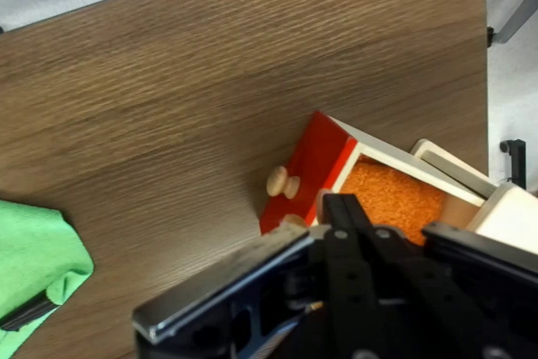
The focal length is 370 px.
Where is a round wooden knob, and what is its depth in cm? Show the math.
Position in the image: (284, 184)
Endpoints: (268, 178), (298, 188)
Size in the image = √((298 - 268)² + (188 - 178)²) = 32 px
Actual size ≈ 2.6 cm
Distance = focal length · actual size / size in the image = 370 · 2.6 / 32 = 30.1 cm
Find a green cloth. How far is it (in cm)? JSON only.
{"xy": [26, 257], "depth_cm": 31.0}
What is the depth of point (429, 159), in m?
0.333
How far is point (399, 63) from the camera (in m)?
0.314
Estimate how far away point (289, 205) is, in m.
0.294
